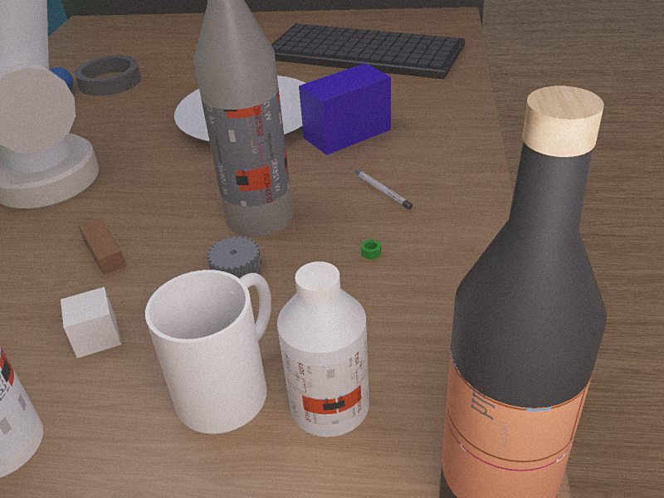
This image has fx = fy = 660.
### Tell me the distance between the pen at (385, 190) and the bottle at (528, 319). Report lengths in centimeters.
45.4 cm

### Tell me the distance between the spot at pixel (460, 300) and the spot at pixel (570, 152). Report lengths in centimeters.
10.3 cm

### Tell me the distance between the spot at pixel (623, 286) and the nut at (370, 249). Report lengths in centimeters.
108.8 cm

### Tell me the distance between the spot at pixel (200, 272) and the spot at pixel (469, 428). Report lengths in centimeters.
24.0 cm

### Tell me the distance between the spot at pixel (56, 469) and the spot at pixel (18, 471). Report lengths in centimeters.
2.9 cm

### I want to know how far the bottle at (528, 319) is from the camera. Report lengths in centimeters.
31.0 cm

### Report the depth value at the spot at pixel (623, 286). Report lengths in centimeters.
155.4 cm

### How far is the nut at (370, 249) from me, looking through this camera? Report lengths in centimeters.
68.2 cm

